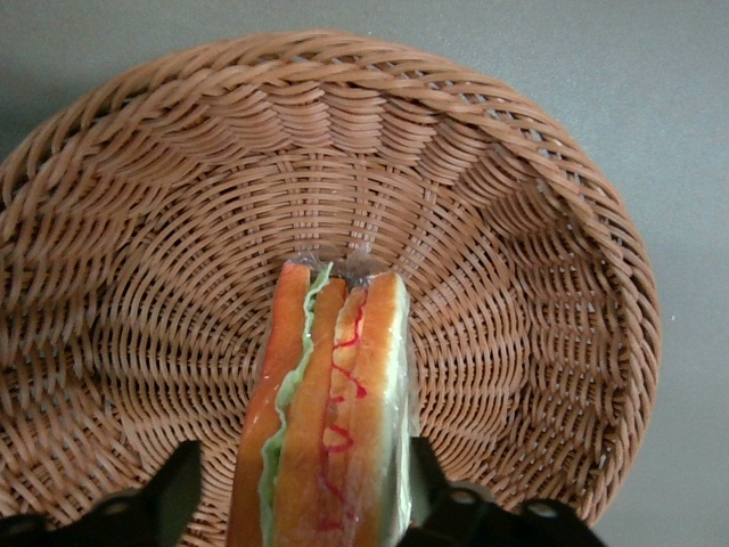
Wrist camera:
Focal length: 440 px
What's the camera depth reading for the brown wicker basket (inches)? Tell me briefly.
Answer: The depth of the brown wicker basket is 7.4 in.
